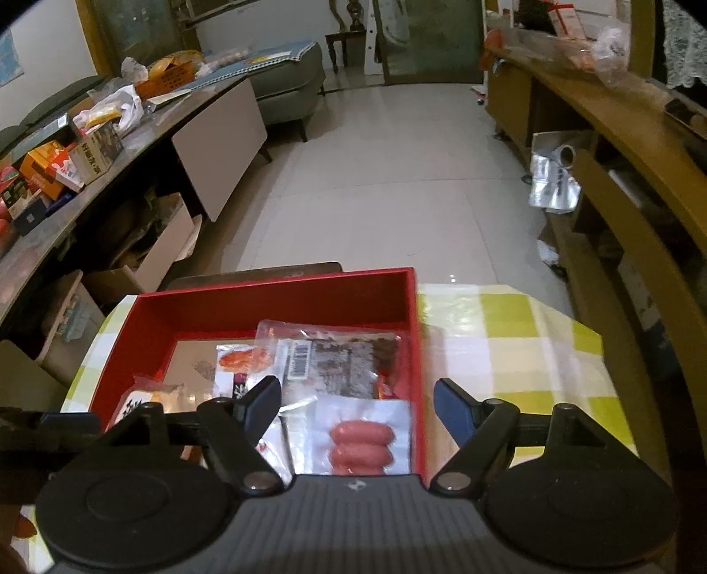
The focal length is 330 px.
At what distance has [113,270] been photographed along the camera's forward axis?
0.519 m

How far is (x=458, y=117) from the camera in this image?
132.5 cm

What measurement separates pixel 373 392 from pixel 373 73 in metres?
2.691

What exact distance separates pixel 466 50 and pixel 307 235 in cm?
194.4

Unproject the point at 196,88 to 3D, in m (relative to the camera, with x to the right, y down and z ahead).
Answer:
(-0.652, -0.899, 1.005)

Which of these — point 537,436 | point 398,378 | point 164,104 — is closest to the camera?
point 537,436

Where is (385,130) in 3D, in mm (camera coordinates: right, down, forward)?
(123, -773, 1283)

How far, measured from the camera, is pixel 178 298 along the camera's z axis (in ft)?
0.962

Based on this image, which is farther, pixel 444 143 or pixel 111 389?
pixel 444 143

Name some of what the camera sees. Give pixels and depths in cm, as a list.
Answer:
- sausage pack [360,437]: 21.9 cm
- dark jerky pack [349,358]: 26.4 cm
- checked tablecloth [508,345]: 27.5 cm

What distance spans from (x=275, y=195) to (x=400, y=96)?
1.164m

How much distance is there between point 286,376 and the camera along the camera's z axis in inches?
10.21

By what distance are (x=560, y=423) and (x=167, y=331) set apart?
375 millimetres

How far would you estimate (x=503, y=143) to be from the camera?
3.615 feet

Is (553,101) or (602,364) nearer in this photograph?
(602,364)

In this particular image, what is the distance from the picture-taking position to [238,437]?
0.071 meters

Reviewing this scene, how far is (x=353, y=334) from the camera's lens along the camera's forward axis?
0.288 meters

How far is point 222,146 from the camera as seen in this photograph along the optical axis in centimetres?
82.8
